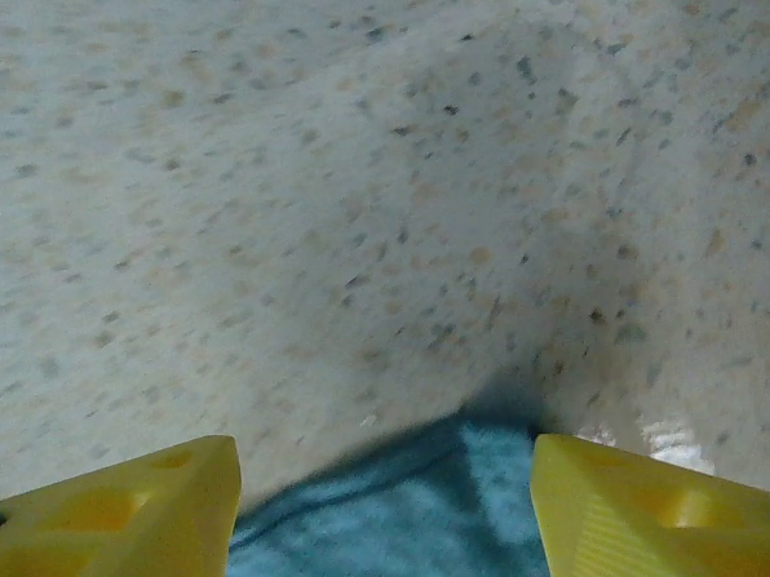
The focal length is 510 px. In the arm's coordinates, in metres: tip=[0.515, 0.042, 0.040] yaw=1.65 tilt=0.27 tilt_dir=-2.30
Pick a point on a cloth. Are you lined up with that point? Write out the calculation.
Cloth: at (436, 505)
Going straight down, the gripper lands at: (400, 405)
Gap right in the picture ~ 0.008 m
Gap up in the picture ~ -0.026 m
Picture right, in the arm's axes = (cos(yaw), sin(yaw)) = (cos(1.65), sin(1.65)) = (-0.079, 0.997)
Picture up, in the arm's axes = (-sin(yaw), cos(yaw)) = (-0.997, -0.079)
Move = gap right * picture right + gap up * picture up = 0.008 * (-0.079, 0.997) + (-0.026) * (-0.997, -0.079) = (0.025, 0.010) m
Target = tip + move = (0.515, 0.042) + (0.025, 0.010) = (0.540, 0.052) m
Distance to move = sqrt(0.025**2 + 0.010**2) = 0.027 m
Lined up (within 0.02 m)? 0.027 >= 0.02, so no
